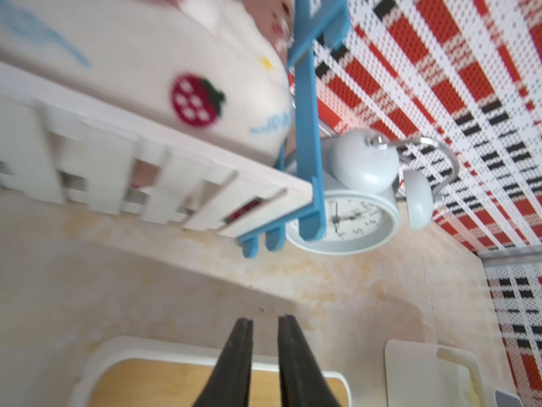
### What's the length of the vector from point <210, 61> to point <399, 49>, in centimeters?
about 30.1 cm

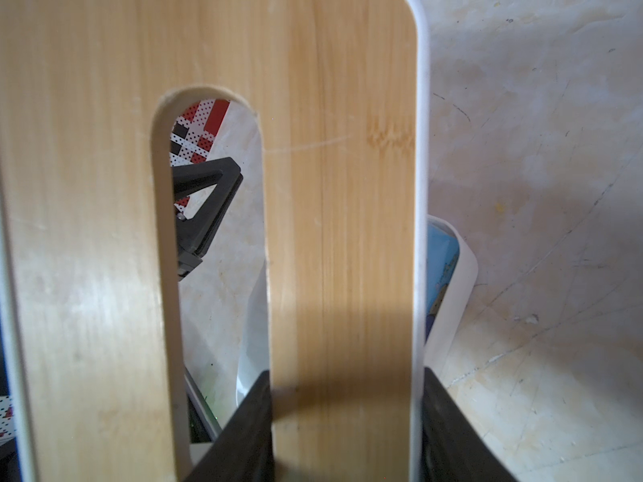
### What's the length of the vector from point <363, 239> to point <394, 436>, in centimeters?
about 5.5 cm

